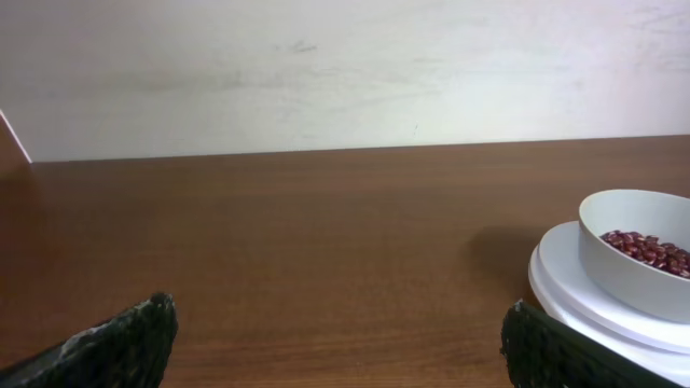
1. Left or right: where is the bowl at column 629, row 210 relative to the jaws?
Right
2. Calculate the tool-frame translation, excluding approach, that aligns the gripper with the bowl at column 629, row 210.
Right by 252 mm and down by 76 mm
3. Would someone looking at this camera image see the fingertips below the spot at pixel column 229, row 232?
Yes
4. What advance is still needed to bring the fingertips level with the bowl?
201 mm
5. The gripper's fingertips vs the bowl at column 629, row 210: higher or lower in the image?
Lower
